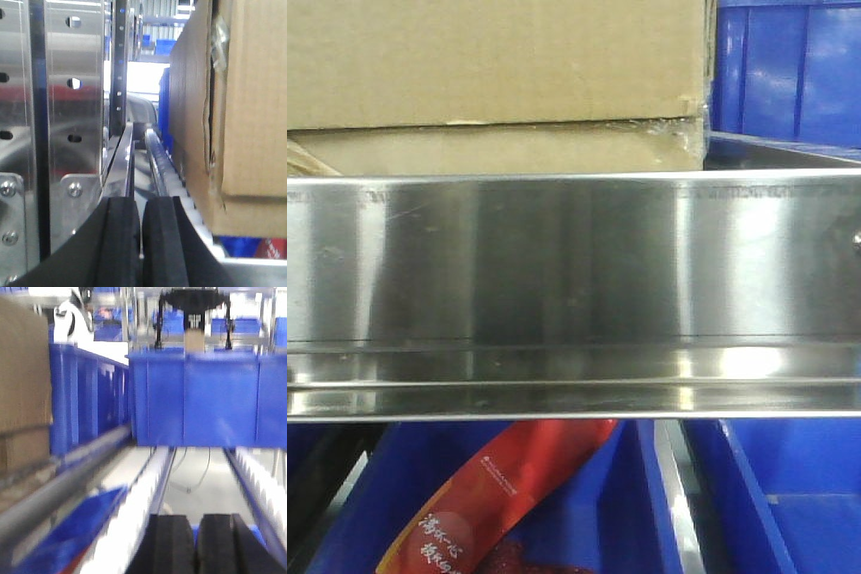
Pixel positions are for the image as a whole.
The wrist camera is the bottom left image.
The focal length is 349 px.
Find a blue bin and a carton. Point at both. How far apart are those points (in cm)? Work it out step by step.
Blue bin: at (220, 398), depth ≈ 63.4 cm
Carton: at (0, 391), depth ≈ 32.6 cm
Difference in the image plane ≈ 23.2 cm
Depth difference = 63.4 - 32.6 = 30.8 cm
Straight-line distance = √(difference in the image plane² + depth difference²) = √(23.2² + 30.8²) = 38.6 cm
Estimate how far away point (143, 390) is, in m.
0.641
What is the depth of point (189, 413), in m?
0.642
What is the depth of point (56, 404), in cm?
51.4
